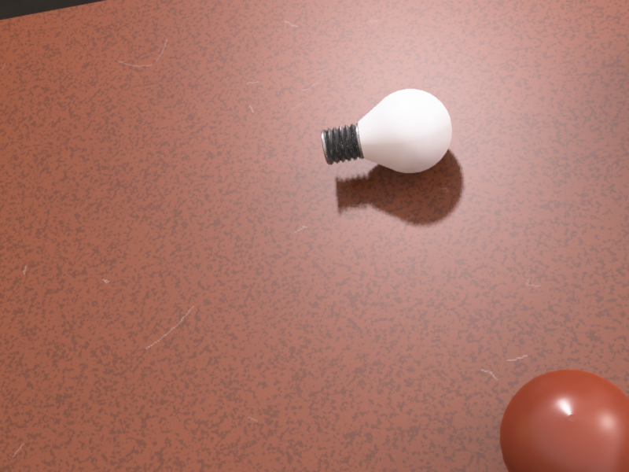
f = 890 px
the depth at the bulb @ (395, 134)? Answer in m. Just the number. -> 0.311
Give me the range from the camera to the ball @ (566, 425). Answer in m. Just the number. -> 0.235
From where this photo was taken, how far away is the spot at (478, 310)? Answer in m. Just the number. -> 0.300
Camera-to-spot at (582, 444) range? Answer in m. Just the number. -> 0.232
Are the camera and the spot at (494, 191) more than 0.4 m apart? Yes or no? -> No.
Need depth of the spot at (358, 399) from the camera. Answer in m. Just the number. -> 0.294
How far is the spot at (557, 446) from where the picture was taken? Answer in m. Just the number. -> 0.234
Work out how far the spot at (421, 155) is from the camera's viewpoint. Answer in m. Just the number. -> 0.313
